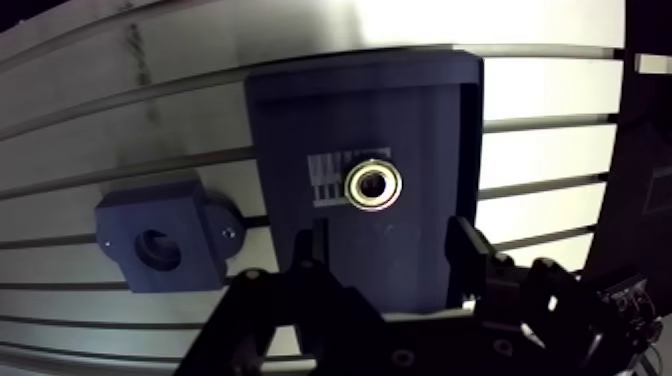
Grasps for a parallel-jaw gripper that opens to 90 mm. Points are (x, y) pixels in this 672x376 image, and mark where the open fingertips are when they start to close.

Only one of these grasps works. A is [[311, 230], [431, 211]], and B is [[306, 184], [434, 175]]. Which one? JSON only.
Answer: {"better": "B", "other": "misses"}

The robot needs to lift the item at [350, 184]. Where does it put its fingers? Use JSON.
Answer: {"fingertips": [[329, 192], [414, 167]]}

